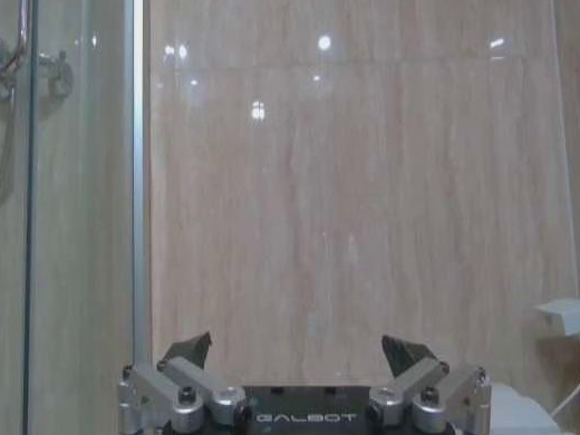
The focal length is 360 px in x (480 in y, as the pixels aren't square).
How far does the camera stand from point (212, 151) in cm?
91.6

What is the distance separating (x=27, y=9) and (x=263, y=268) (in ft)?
1.854

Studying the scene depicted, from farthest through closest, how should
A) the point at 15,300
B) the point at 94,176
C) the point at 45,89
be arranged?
the point at 94,176, the point at 45,89, the point at 15,300

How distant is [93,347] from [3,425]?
0.229 m

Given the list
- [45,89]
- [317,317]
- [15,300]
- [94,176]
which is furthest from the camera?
[317,317]

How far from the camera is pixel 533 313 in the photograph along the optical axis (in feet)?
2.796

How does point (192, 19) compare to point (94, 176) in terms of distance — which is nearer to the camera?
point (94, 176)

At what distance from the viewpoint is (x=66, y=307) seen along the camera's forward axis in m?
0.588

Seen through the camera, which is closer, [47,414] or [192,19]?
[47,414]

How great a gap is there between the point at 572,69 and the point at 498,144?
10.07 inches

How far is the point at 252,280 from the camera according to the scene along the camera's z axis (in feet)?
2.820

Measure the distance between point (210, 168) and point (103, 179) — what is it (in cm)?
25.5

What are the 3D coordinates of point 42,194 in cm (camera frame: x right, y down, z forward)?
(-37.1, -2.6, 53.2)

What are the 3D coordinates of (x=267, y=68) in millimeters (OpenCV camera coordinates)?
(-64, -290, 951)

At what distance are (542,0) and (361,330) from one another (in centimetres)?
82.6

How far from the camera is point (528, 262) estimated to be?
87.3 cm

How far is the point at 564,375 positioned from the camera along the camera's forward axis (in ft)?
2.709

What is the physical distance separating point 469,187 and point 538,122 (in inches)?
9.08

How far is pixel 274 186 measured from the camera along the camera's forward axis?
35.55 inches

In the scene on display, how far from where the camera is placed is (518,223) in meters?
0.890

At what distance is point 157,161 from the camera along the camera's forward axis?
0.910 m

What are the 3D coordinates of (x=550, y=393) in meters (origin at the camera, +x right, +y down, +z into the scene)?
(0.588, 0.299, 0.821)

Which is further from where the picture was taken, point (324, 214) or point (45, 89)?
point (324, 214)
